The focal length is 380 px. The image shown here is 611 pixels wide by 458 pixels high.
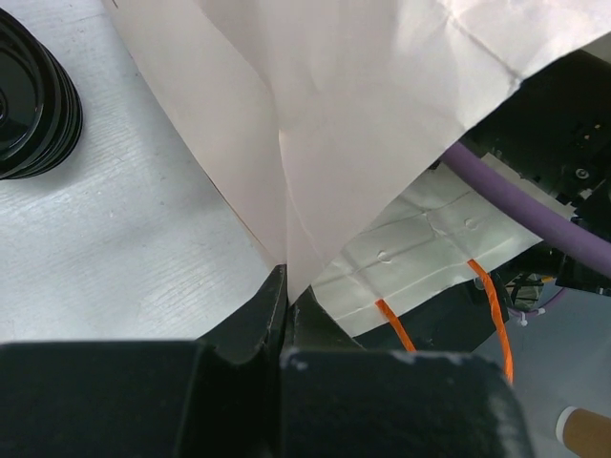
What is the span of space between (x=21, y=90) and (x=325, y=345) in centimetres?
22.0

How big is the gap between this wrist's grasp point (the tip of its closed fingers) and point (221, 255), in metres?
0.189

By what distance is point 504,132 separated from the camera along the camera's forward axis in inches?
6.89

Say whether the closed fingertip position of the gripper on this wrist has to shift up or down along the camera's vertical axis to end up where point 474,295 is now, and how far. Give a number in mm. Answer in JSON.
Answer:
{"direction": "down", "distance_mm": 61}

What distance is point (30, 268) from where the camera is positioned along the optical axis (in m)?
0.267

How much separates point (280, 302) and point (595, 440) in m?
0.672

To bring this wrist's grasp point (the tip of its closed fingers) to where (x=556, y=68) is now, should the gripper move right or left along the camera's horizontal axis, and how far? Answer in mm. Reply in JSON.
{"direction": "right", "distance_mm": 113}

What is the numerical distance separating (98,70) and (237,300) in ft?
0.696

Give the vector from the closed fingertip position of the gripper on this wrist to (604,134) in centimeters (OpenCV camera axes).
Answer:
(12.7, -5.7, 0.1)

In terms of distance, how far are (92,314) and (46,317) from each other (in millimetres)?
30

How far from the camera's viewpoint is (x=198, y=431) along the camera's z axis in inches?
1.46

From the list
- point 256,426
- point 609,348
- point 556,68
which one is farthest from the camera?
point 609,348

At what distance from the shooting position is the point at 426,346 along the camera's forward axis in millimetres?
443

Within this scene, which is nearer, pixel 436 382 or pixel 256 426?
pixel 436 382

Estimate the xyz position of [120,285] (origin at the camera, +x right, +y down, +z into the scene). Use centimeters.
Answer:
(-14.4, 4.1, 29.4)

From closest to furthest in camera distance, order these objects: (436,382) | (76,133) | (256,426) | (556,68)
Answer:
(436,382)
(256,426)
(556,68)
(76,133)

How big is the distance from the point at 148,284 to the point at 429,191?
0.226 m

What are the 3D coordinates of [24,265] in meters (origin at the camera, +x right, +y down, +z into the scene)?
(-0.200, 0.023, 0.265)

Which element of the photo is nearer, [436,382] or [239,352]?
[436,382]

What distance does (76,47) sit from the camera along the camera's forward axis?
0.267 metres

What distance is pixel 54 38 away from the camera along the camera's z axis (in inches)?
10.27

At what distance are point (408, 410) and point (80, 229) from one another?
304mm

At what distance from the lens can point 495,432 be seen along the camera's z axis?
1.14 inches

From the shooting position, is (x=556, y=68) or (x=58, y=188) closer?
(x=556, y=68)

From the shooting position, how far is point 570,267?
1.315 feet

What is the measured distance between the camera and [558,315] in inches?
22.13

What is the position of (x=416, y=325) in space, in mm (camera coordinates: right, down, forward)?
(131, 107, 434)
